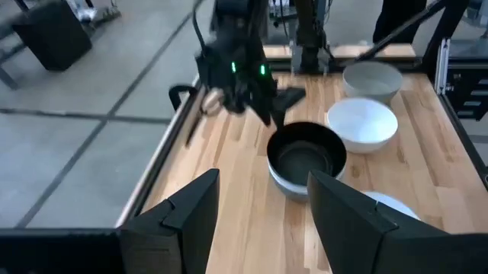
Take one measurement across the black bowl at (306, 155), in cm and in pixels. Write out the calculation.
Actual size ~ 16.2 cm
Edges: (271, 175), (337, 135)
Size in pixels = sqrt((337 - 271)**2 + (175 - 135)**2) = 77 px
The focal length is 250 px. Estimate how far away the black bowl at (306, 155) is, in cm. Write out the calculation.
Depth = focal length * actual size / size in pixels = 250 * 16.2 / 77 = 52.6 cm
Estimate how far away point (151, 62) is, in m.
2.805
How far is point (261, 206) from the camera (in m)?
0.534
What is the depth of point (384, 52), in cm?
86.1
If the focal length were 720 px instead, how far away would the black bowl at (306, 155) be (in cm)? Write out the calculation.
Depth = focal length * actual size / size in pixels = 720 * 16.2 / 77 = 151.5 cm
